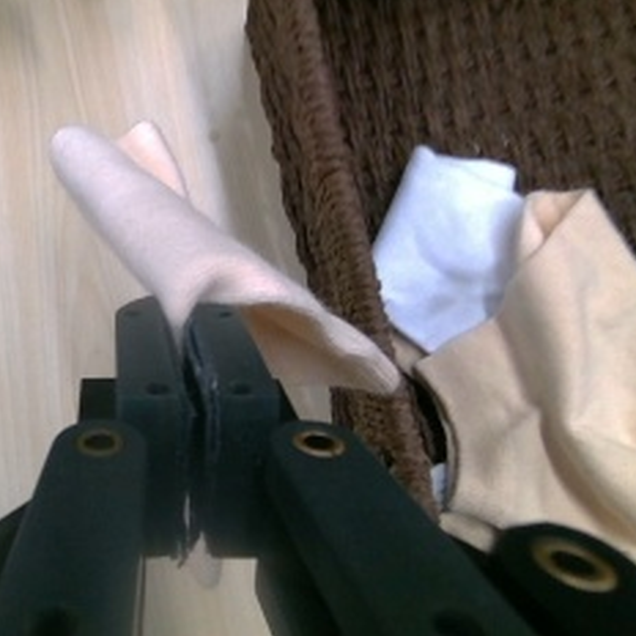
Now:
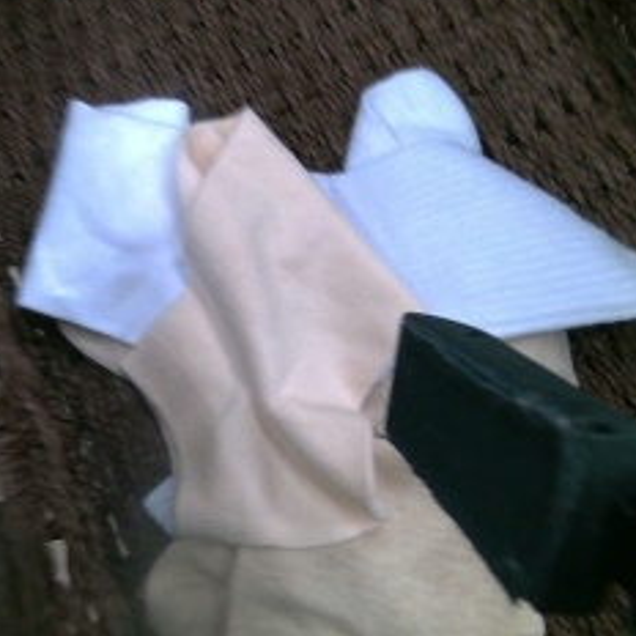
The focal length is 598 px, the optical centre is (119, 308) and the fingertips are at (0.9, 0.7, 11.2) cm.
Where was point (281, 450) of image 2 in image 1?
[557, 466]
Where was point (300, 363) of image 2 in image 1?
[595, 402]
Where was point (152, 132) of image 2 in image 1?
[487, 188]
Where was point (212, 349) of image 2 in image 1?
[507, 372]
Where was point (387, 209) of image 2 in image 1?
out of view
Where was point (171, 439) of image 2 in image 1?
[452, 434]
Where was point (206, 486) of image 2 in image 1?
[488, 477]
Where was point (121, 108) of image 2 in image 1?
[460, 162]
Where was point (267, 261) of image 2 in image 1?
[586, 316]
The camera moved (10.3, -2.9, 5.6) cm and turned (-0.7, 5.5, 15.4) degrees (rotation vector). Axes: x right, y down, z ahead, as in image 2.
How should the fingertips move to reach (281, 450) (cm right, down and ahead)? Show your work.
In image 1: (557, 466)
Lens distortion: small
Corrected for the turn = (557, 466) rotated by (0.7, -5.5, -15.4) degrees = (497, 342)
Parallax in x = 497 - 281 = 216 px
Pixels from centre = 497 - 119 = 378 px
Depth = (focal length * move right - pixels from centre * move ahead) / parallax = (598 * 10.3 - 378 * 5.6) / 216 = (6159.4 - 2116.8) / 216 = 4042.6 / 216 = 18.7 cm
Right of the camera = (x - centre x) * depth / focal length = (281 - 119) * 18.7 / 598 = 5.1 cm
Down from the camera = (y - centre y) * depth / focal length = (450 - 308) * 18.7 / 598 = 4.4 cm
Offset = (right, down, depth) - fingertips = (5.1, 4.4, 18.7) - (0.9, 0.7, 11.2) = (4.2, 3.7, 7.5) cm
Between the fingers? no
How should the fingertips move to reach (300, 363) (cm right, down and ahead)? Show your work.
In image 1: (595, 402)
Lens distortion: small
Corrected for the turn = (595, 402) rotated by (0.7, -5.5, -15.4) degrees = (514, 275)
Parallax in x = 514 - 300 = 214 px
Pixels from centre = 514 - 119 = 395 px
Depth = (focal length * move right - pixels from centre * move ahead) / parallax = (598 * 10.3 - 395 * 5.6) / 214 = (6159.4 - 2212) / 214 = 3947.4 / 214 = 18.4 cm
Right of the camera = (x - centre x) * depth / focal length = (300 - 119) * 18.4 / 598 = 5.6 cm
Down from the camera = (y - centre y) * depth / focal length = (363 - 308) * 18.4 / 598 = 1.7 cm
Offset = (right, down, depth) - fingertips = (5.6, 1.7, 18.4) - (0.9, 0.7, 11.2) = (4.7, 1.0, 7.2) cm
Between the fingers? no
